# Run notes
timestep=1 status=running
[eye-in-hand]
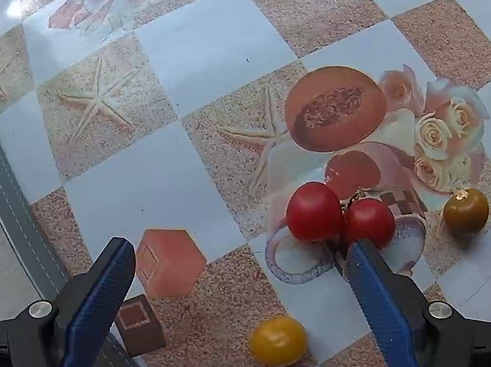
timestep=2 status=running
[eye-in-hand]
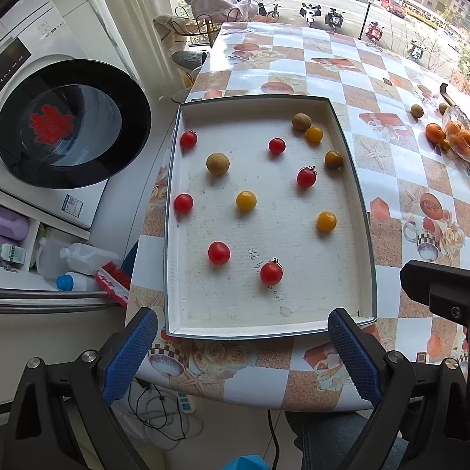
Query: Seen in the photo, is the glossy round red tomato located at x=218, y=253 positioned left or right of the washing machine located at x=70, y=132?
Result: Right.
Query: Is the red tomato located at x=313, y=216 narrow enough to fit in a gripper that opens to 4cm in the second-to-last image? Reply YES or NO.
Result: YES.
